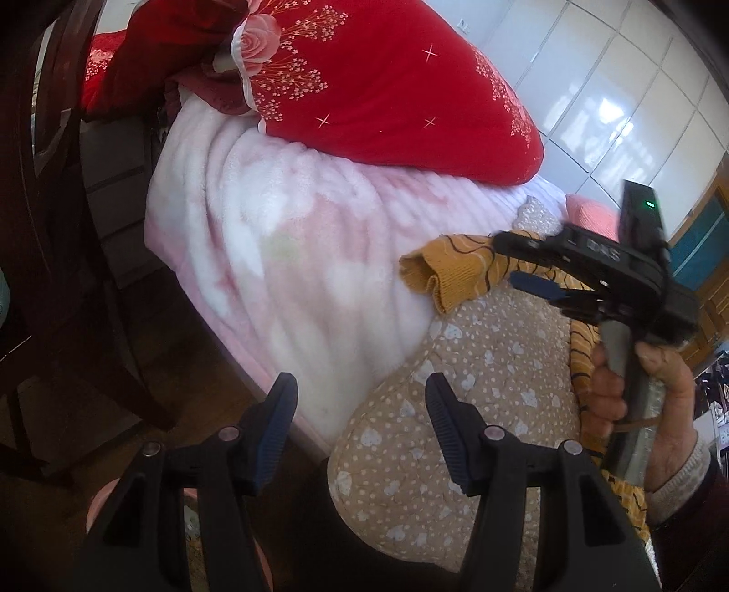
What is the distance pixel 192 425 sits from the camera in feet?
1.547

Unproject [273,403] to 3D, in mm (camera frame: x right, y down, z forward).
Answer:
(-31, 35, 90)

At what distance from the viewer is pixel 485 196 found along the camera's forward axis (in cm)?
46.2

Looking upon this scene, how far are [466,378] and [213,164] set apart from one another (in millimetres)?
325

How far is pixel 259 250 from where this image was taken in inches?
9.28

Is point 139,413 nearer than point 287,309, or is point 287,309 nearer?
point 287,309

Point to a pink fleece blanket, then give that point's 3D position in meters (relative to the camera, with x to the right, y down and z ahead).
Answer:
[283,237], at (-0.067, -0.057, 0.227)

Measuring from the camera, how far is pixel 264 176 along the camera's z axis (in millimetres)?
242

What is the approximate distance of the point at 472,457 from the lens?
0.220 ft

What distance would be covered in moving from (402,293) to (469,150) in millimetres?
317

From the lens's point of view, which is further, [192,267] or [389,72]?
[192,267]

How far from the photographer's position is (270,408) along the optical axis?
8.8 cm

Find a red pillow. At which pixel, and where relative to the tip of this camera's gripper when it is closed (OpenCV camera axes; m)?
[387,82], offset (0.030, -0.288, 0.115)

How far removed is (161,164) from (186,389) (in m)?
0.461

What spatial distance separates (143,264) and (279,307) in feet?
1.994

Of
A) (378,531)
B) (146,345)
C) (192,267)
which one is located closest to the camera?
(378,531)

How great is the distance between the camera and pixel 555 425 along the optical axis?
0.623 feet

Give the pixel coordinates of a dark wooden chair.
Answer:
[59,228]

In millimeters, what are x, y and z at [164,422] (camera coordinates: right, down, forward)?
(-403, 243, 430)

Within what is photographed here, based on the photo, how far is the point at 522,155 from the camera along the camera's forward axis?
41.8 centimetres
